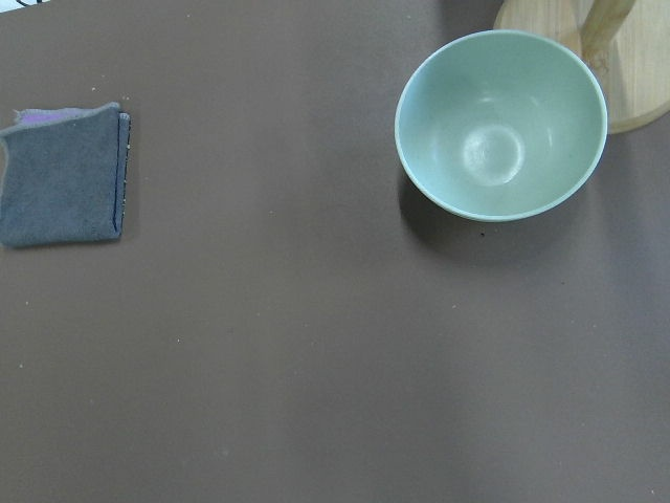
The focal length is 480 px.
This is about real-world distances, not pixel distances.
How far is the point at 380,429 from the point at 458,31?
322 millimetres

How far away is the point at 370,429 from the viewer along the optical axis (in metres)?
0.36

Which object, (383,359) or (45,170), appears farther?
(45,170)

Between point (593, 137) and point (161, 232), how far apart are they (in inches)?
13.40

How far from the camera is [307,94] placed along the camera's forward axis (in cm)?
41.6

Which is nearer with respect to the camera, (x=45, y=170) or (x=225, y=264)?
(x=225, y=264)

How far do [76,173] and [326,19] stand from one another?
0.26 m

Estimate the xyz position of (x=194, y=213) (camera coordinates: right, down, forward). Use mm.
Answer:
(-123, -32, 417)

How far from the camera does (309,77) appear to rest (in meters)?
0.42

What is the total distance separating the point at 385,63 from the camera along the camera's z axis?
1.334 ft

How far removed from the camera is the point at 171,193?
425mm

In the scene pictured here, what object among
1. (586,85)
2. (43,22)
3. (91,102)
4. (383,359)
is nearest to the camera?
(586,85)

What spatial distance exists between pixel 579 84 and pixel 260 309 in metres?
0.28

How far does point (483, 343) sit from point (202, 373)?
22.0 centimetres

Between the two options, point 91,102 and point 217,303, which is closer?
point 217,303

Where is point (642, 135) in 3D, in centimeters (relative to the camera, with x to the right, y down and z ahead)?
(22.6, -8.4, 35.6)

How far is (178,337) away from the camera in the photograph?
1.312 feet

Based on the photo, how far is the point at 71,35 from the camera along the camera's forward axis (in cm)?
47.9

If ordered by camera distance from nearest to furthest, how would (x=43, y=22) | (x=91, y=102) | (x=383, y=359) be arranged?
(x=383, y=359) → (x=91, y=102) → (x=43, y=22)

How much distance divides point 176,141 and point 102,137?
69 millimetres

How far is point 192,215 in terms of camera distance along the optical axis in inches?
16.43

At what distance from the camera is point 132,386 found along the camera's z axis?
1.314 feet

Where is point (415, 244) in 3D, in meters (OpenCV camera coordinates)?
(0.061, -0.004, 0.375)
